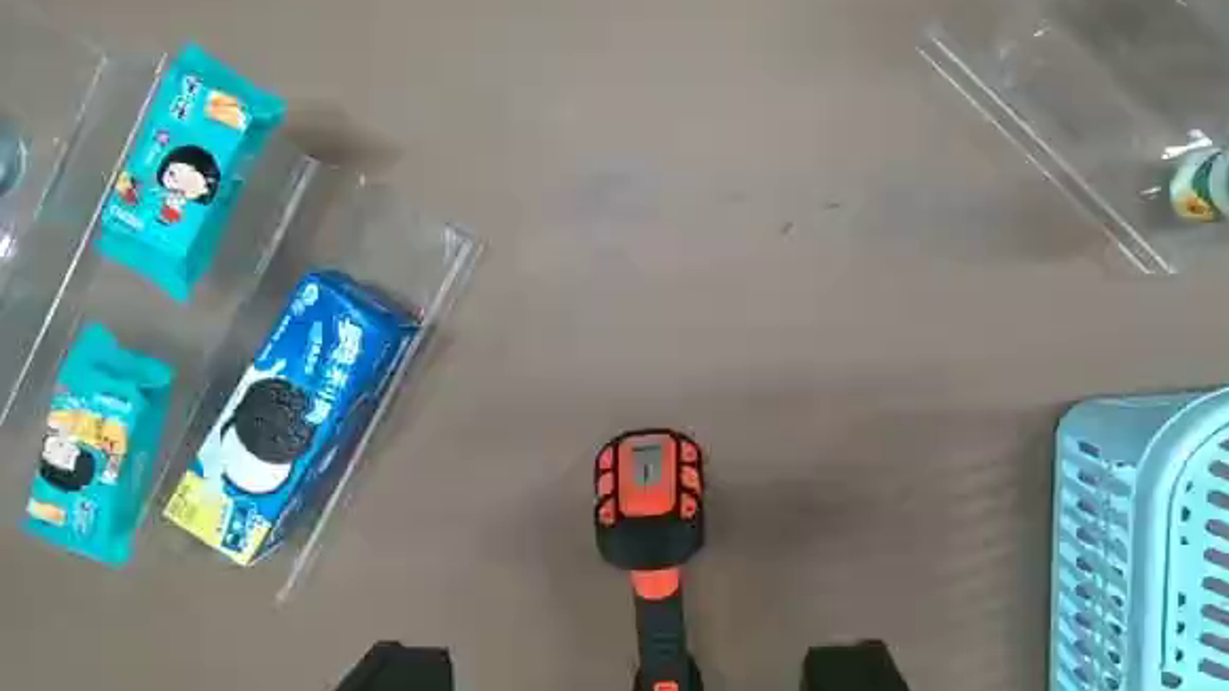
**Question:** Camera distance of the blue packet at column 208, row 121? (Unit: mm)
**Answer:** 414 millimeters

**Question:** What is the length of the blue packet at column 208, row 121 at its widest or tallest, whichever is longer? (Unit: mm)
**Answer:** 119 millimeters

